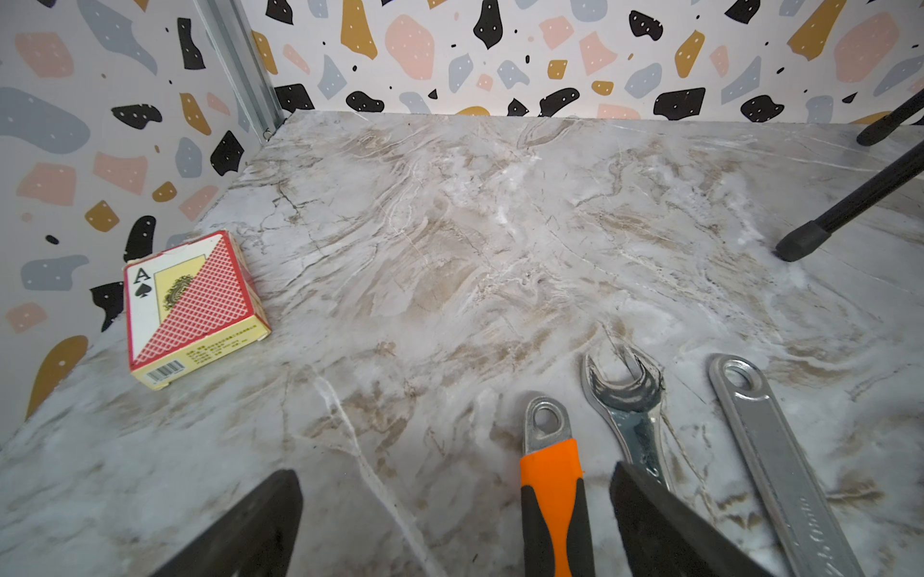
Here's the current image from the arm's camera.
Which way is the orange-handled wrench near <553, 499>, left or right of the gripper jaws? right
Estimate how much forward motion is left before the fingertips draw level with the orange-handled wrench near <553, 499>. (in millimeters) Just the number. 25
